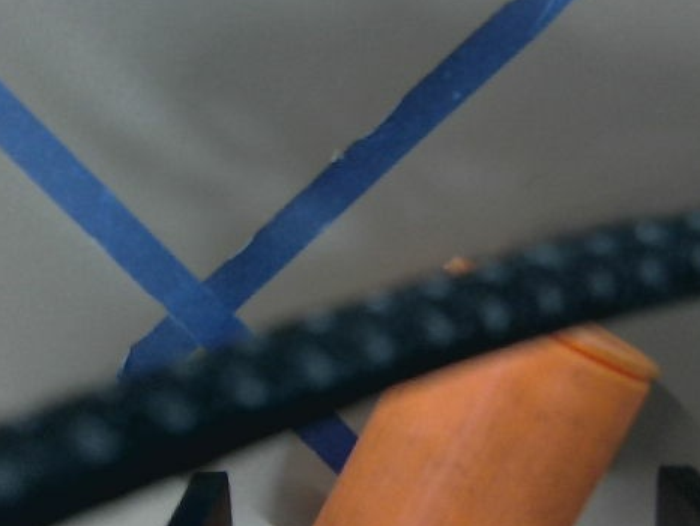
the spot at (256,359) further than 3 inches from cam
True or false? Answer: True.
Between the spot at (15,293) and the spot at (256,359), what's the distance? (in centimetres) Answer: Looks like 5.4 centimetres.
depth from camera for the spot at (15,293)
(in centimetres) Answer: Maybe 15.6 centimetres.
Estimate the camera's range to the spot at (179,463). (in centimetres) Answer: Looks like 16.5 centimetres.
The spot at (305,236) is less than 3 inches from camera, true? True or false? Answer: False.
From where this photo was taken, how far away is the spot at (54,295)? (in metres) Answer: Somewhere near 0.157 metres.
